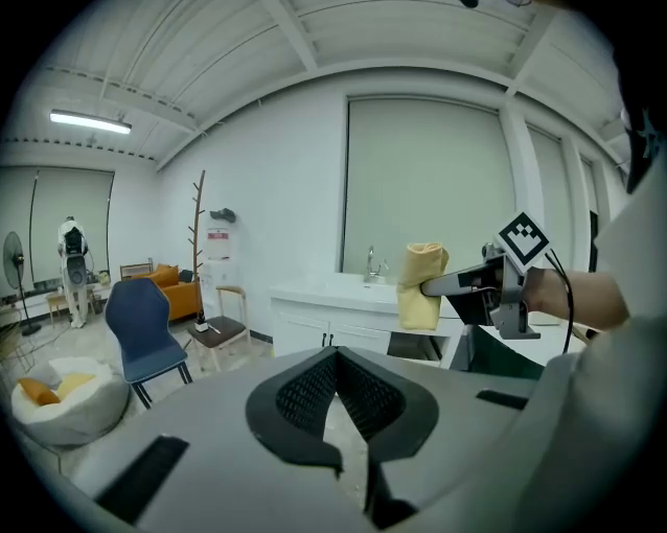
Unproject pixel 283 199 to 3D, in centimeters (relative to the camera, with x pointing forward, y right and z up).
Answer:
(131.8, -44.4, 60.6)

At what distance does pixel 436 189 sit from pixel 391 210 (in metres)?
0.434

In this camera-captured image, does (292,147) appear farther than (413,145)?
Yes

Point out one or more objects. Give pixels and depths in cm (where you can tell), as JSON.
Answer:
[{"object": "blue chair", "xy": [140, 323]}, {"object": "yellow cloth", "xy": [418, 301], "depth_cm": 23.7}, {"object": "white sink cabinet", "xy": [335, 332], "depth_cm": 76.9}]

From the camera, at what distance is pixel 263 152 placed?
1338mm

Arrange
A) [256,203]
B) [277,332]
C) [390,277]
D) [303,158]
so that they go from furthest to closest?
1. [256,203]
2. [303,158]
3. [390,277]
4. [277,332]

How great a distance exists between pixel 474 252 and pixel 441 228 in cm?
35.8

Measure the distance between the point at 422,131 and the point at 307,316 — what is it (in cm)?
179.0

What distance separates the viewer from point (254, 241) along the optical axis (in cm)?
144.8

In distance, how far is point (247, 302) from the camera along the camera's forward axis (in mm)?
1559

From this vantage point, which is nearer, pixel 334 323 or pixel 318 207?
pixel 334 323

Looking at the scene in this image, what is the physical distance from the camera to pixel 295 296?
76.7 cm

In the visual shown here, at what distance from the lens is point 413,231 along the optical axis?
3.931 feet

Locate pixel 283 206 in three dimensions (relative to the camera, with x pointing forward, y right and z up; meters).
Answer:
(1.326, -0.443, 0.539)

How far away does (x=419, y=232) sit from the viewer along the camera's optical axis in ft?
3.890

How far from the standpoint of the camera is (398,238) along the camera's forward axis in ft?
4.056

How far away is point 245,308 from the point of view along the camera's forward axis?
107.6cm

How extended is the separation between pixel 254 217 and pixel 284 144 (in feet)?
2.558
